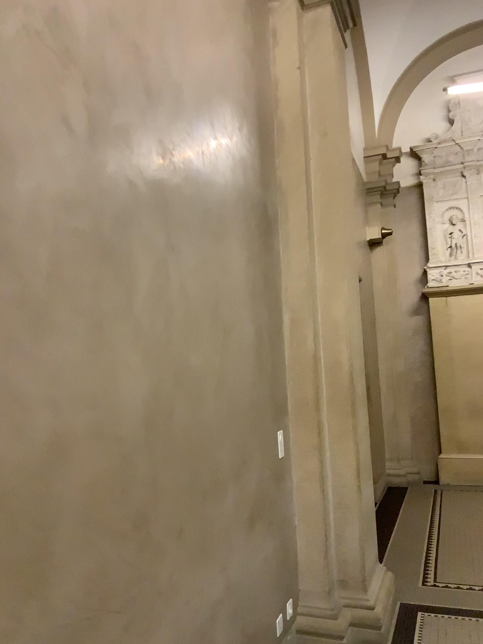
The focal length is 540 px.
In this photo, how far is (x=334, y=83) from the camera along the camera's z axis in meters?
3.53

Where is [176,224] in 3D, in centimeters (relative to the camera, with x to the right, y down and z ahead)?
(-25, -36, 200)

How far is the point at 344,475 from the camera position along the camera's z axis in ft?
10.9

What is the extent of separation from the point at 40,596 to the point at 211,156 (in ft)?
5.94

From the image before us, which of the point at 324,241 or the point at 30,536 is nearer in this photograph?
the point at 30,536

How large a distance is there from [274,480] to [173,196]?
1.69m

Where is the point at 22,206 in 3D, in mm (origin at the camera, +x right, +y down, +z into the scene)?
(-514, -266, 1254)

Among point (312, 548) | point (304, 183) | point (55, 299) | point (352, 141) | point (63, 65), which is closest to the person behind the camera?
point (55, 299)

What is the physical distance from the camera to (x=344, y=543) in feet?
10.7

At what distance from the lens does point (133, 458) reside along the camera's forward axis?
1.61 m

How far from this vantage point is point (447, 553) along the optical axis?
4.42m

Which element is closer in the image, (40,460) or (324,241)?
(40,460)

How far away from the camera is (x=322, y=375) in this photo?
3.25 m

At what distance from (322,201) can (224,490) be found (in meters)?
1.92

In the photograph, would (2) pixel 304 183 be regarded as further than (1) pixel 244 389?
Yes

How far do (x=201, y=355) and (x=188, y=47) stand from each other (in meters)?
1.28

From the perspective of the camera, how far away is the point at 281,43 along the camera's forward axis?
3.34m

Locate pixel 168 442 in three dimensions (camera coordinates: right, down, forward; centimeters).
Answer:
(-25, 42, 182)

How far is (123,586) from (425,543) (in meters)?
3.84

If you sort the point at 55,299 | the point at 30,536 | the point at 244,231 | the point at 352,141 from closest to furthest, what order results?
the point at 30,536 < the point at 55,299 < the point at 244,231 < the point at 352,141

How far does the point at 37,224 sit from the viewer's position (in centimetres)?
130

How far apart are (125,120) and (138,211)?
11.3 inches

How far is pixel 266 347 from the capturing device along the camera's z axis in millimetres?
2953
